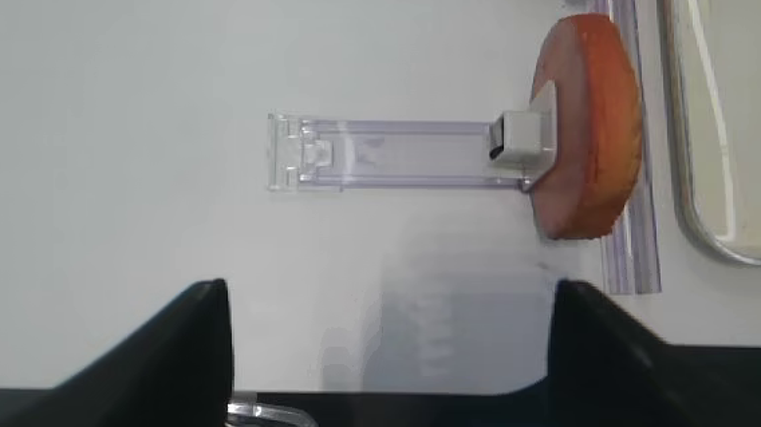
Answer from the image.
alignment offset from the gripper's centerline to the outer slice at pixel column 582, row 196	right: 7.2 cm; down: 3.3 cm
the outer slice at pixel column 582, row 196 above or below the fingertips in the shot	above
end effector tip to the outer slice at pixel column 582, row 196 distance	14.1 cm
